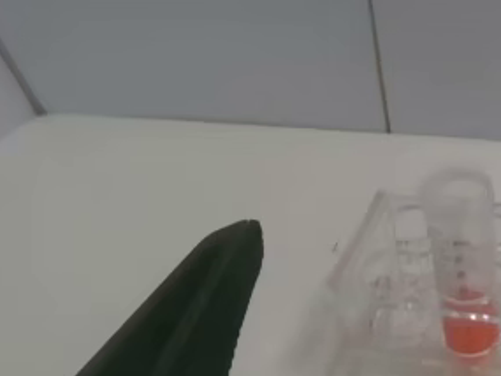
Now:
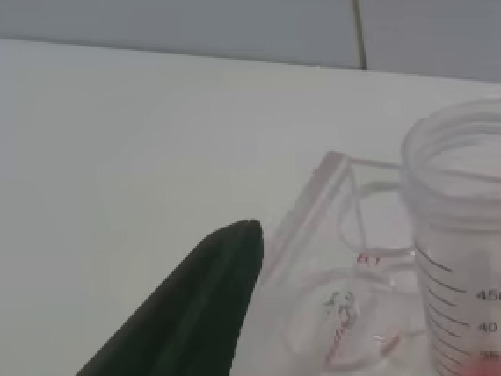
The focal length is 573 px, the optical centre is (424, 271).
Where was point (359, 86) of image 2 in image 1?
[386, 142]
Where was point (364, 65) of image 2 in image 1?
[389, 129]
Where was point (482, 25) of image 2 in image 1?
[469, 98]
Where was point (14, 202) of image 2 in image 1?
[161, 228]
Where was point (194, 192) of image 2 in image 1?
[280, 216]
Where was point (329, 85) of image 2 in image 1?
[364, 141]
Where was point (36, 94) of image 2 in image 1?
[157, 155]
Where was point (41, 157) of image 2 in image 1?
[171, 198]
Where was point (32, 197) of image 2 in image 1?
[172, 224]
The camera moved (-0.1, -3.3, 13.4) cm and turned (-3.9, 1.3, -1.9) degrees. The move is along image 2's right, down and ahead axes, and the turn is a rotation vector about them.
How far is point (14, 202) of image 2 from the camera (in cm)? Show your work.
Match in image 1: (161, 228)
Lens distortion: too large to triangulate
Estimated depth ≈ 27.8 cm
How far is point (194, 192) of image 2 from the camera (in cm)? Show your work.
Match in image 1: (280, 216)
Lens distortion: small
With the camera's turn undone = (280, 216) rotated by (3.9, -1.3, 1.9) degrees = (267, 171)
Shift in x = 267 - 194 = 73 px
Pixels from centre = 267 - 424 = -157 px
Depth = (focal length · move right - pixels from centre · move ahead) / shift = (573 · (-0.1) - (-157) · 13.4) / 73 = (-57.3 - (-2103.8)) / 73 = 2046.5 / 73 = 28.0 cm
